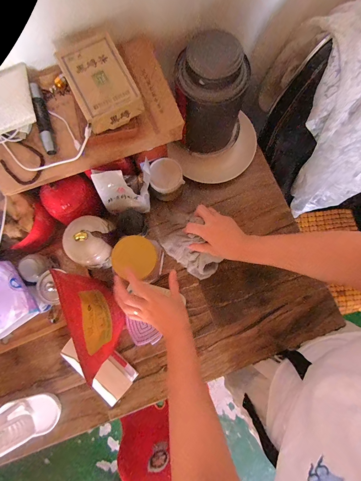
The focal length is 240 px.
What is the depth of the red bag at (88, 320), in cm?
45.5
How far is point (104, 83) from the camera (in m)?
0.406
